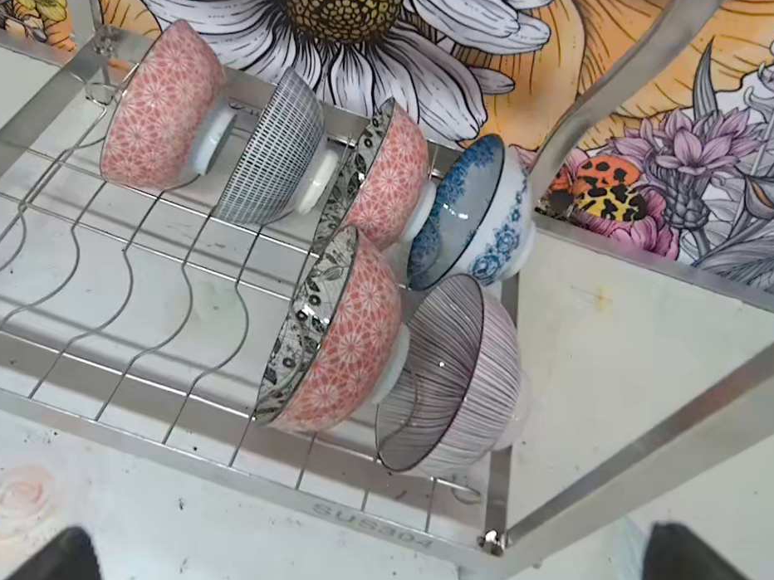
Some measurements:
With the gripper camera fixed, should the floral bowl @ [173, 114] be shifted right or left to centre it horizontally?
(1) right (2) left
1
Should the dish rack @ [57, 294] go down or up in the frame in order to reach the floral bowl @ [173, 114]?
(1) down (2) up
2
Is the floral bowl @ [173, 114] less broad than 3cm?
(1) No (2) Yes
1
